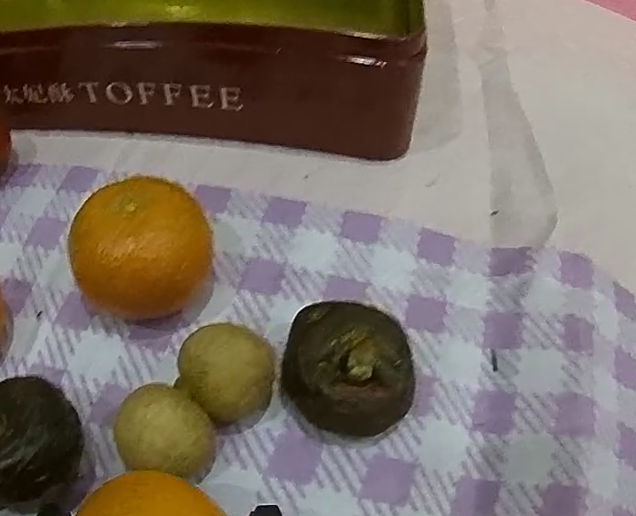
viewer distance to the red toffee tin seen at [162, 90]:
7.6 inches
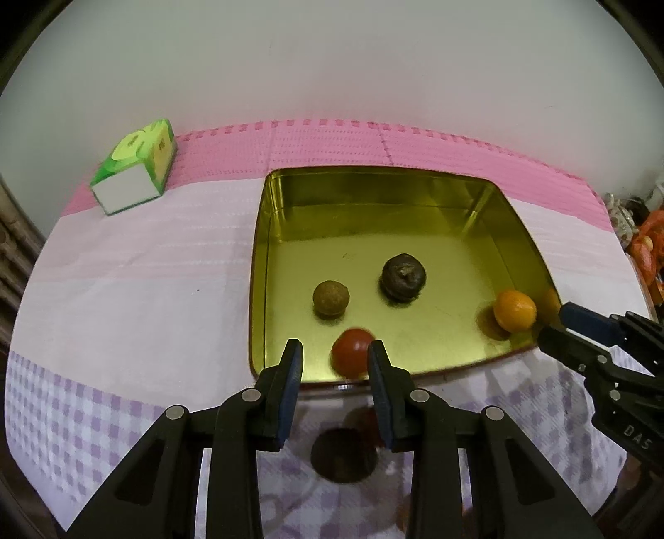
viewer distance to the orange seen at [513, 310]:
6.5 inches
